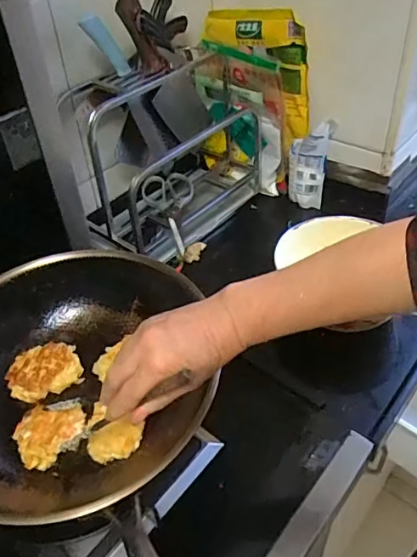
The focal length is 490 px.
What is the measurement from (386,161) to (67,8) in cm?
59.0

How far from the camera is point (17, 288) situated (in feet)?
2.056

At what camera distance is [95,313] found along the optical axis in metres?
0.653

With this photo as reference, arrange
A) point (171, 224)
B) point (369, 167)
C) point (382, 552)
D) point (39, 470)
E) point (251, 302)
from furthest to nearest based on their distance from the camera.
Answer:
point (382, 552) > point (369, 167) > point (171, 224) > point (39, 470) > point (251, 302)

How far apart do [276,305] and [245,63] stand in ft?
1.856

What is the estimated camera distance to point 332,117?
0.892 m

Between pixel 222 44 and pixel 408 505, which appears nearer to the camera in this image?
pixel 222 44

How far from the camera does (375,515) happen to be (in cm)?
125.5

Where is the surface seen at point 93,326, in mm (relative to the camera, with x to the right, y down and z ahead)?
(-151, 63, 651)

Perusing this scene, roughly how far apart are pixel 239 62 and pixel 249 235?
317 millimetres

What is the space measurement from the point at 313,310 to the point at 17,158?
439 millimetres

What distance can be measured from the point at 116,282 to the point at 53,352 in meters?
0.117

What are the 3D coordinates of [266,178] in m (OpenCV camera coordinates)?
(0.113, -0.198, 0.965)

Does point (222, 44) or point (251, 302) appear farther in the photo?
point (222, 44)

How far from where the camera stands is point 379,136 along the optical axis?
875 millimetres

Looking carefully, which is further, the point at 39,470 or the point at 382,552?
the point at 382,552

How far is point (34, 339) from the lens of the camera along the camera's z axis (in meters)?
0.635

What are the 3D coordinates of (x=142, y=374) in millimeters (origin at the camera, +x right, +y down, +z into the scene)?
(-54, 77, 404)

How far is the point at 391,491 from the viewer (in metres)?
1.281

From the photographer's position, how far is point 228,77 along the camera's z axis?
0.885m

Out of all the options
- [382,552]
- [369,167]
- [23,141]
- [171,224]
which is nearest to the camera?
[23,141]

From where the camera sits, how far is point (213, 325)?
16.39 inches

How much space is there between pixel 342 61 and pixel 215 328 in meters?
0.626
